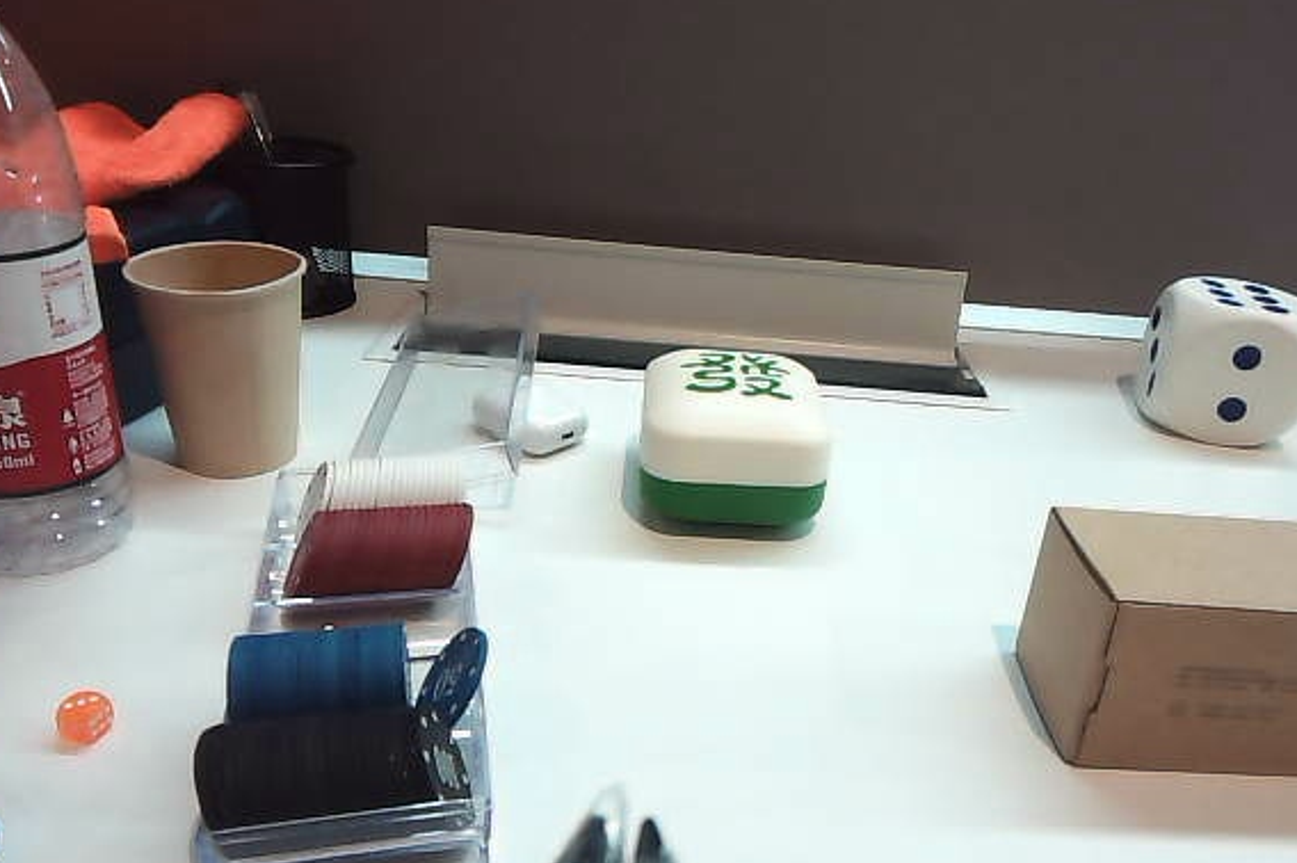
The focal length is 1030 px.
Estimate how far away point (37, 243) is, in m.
0.36
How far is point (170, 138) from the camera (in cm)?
60.3
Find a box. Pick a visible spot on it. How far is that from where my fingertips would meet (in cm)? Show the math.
Where the fingertips would meet: at (616, 861), depth ≈ 9.5 cm
Box: at (1234, 647), depth ≈ 33.9 cm
Forward = object depth - fingertip depth = 33.9 - 9.5 = 24.4 cm
Right of the fingertips ≈ 17.7 cm
Down from the fingertips ≈ 2.8 cm
Distance = √(forward² + right² + down²) = √(24.4² + 17.7² + 2.8²) = 30.3 cm
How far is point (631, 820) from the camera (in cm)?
31.9
